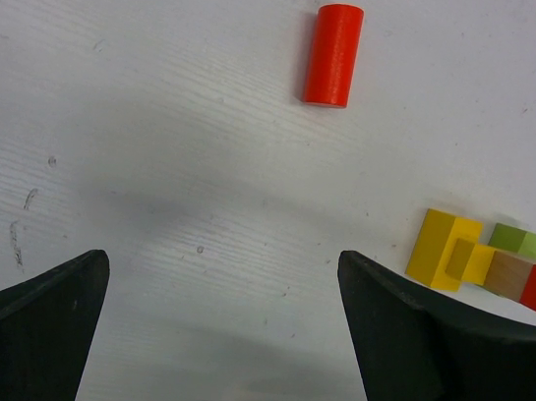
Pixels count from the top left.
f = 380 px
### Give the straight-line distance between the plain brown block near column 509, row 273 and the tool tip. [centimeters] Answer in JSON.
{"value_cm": 19.0}

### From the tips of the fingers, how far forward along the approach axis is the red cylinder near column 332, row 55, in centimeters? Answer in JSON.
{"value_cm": 11.6}

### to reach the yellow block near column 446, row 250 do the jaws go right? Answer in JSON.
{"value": true}

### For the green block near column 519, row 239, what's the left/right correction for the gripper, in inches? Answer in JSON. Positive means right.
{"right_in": 8.1}

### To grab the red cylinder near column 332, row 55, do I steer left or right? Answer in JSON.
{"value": "right"}

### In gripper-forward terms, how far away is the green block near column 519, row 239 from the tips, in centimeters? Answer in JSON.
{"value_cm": 8.4}

